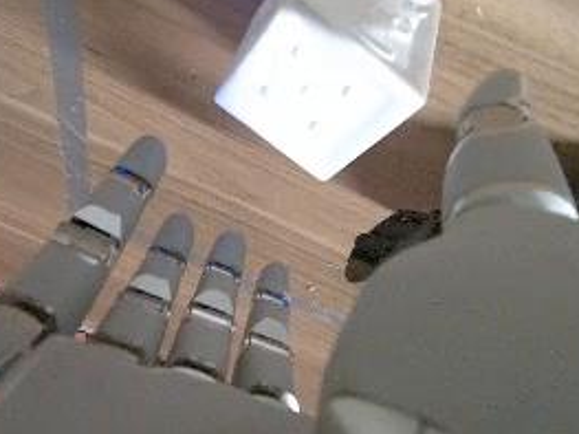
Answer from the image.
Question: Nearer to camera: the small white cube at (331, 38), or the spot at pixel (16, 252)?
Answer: The small white cube at (331, 38).

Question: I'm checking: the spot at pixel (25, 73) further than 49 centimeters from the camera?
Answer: no

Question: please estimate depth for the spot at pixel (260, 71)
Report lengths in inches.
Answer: Estimated at 6.5 inches.

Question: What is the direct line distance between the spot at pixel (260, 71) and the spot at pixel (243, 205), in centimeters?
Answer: Best guess: 15.3 centimeters.

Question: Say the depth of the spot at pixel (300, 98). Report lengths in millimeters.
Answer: 169 millimeters.

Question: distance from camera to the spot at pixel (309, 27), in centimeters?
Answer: The camera is 15.1 centimeters from the spot at pixel (309, 27).

